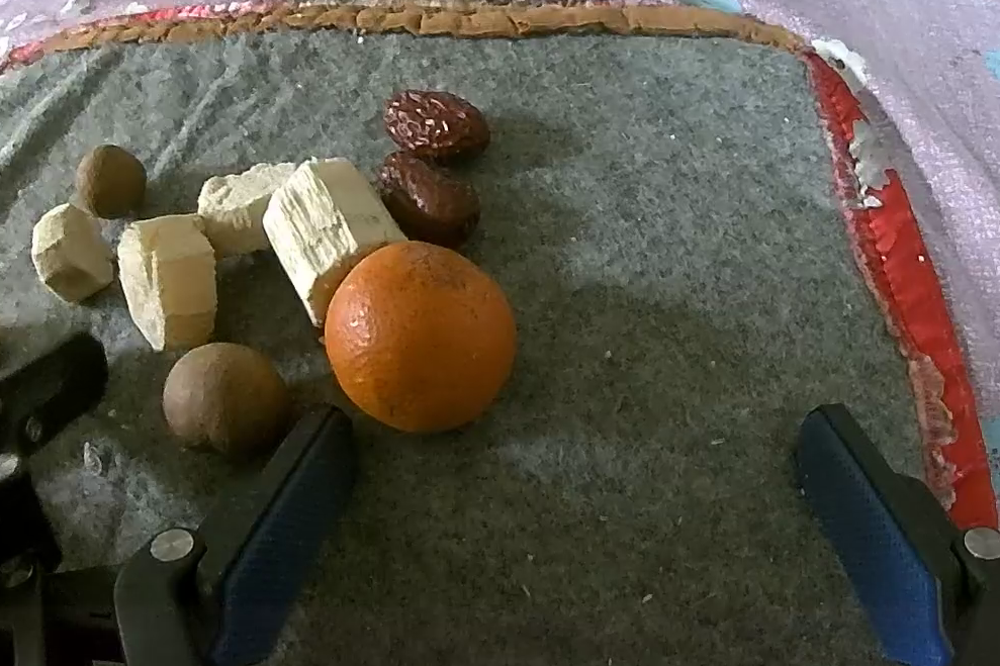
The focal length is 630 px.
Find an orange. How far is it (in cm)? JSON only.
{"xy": [418, 326], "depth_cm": 10.0}
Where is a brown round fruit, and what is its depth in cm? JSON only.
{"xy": [226, 399], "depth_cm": 10.1}
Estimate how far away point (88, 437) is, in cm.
11.1
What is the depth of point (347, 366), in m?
0.103
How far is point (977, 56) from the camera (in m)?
0.200
